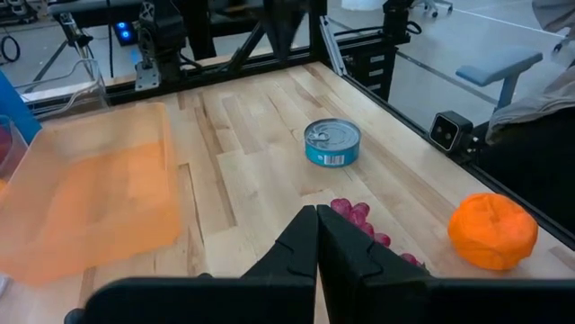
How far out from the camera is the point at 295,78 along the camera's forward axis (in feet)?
2.231

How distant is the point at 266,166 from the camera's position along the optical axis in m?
0.442

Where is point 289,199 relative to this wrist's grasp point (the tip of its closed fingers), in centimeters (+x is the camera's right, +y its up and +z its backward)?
(-1.1, -2.6, -27.8)

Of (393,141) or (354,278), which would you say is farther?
(393,141)

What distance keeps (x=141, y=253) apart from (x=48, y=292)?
95 mm

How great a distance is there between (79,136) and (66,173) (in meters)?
0.062

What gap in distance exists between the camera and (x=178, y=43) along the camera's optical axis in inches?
24.52

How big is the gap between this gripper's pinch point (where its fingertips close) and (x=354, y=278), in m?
0.047

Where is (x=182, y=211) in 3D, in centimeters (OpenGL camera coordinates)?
(-14.2, -6.2, -38.3)

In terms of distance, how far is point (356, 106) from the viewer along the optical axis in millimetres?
560

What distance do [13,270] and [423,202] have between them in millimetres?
453

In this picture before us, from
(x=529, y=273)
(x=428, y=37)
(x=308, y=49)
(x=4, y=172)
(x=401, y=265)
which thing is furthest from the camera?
(x=428, y=37)

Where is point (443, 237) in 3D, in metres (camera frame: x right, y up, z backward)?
(0.173, -0.081, -0.326)

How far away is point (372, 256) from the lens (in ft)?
0.218

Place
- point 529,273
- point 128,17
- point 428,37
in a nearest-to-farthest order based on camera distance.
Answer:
point 529,273 < point 128,17 < point 428,37

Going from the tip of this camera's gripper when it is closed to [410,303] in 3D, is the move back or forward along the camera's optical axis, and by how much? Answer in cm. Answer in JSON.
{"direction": "back", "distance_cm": 6.8}

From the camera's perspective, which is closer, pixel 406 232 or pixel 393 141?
pixel 406 232

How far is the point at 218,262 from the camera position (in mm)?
321

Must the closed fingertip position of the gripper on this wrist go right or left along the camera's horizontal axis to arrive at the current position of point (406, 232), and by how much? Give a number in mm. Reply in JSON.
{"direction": "right", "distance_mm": 124}

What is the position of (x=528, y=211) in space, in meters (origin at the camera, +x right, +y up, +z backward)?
(0.283, -0.056, -0.342)

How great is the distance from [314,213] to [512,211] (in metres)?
0.278

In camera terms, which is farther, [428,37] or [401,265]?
[428,37]

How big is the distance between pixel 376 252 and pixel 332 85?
1.998ft

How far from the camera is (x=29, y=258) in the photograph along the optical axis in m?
0.282

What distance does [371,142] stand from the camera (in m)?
0.470

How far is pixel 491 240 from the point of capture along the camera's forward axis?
0.869ft

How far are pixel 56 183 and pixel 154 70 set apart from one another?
36.4 centimetres
